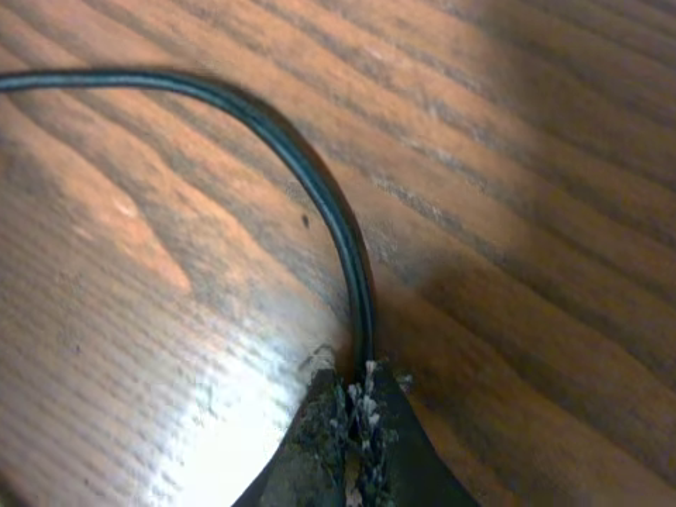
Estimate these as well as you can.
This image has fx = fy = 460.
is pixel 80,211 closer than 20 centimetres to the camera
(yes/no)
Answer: Yes.
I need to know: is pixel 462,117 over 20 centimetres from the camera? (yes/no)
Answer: No.
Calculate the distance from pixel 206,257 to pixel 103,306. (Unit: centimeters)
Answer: 2.8 centimetres.
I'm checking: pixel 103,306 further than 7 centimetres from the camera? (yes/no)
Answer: Yes.
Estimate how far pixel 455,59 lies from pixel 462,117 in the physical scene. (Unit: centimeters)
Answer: 1.3 centimetres.
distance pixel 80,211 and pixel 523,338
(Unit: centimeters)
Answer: 10.5 centimetres.
